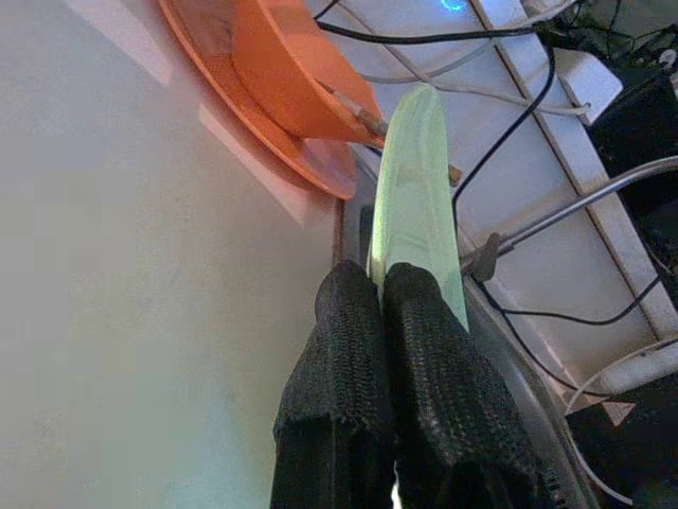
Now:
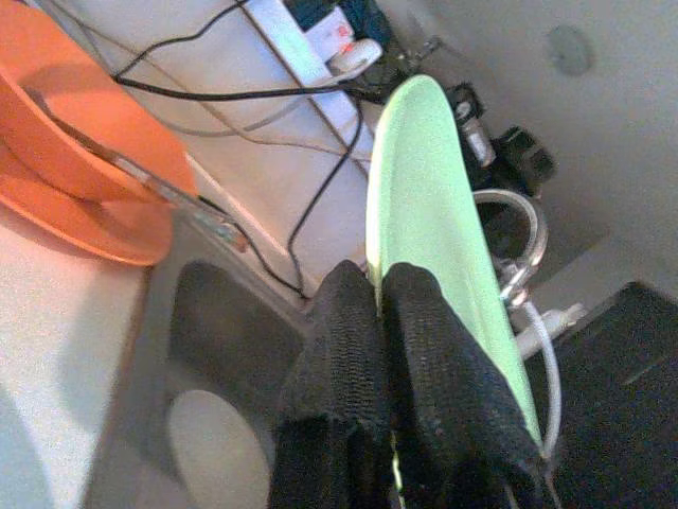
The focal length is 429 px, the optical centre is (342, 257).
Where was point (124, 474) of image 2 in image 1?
hidden
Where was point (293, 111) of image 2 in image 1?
[477, 58]
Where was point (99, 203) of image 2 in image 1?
[303, 140]
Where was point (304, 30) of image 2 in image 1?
out of view
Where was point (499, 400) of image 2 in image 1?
on the gripper
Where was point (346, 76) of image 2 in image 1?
[543, 17]
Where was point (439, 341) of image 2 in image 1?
on the gripper
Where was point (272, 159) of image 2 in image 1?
[447, 109]
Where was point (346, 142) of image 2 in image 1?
[531, 93]
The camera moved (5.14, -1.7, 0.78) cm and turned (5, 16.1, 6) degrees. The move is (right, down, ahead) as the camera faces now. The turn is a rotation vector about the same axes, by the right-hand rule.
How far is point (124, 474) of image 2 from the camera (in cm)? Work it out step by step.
In image 1: hidden, so can't triangulate
Depth ≈ 20.8 cm
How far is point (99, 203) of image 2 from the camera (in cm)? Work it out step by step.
In image 1: (303, 140)
Lens distortion: small
Without the rotation = (303, 140) rotated by (-5, -16.1, -6) degrees = (166, 184)
Parallax in x = 166 - 99 = 67 px
Pixels from centre = 166 - 342 = -176 px
Depth = (focal length * move right - pixels from centre * move ahead) / parallax = (429 * 5.14 - (-176) * 0.78) / 67 = (2205.06 - (-137.28)) / 67 = 2342.34 / 67 = 35.0 cm
